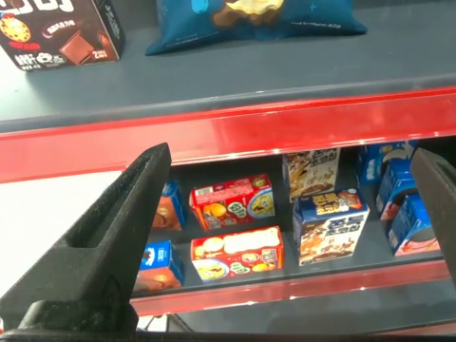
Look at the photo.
- depth relative to the camera, the chip bag at (201, 23) vs the orange box at (235, 255): farther or closer?
= closer
- For moving the chip bag at (201, 23) to the orange box at (235, 255), state the direction in the image: up or down.
= down
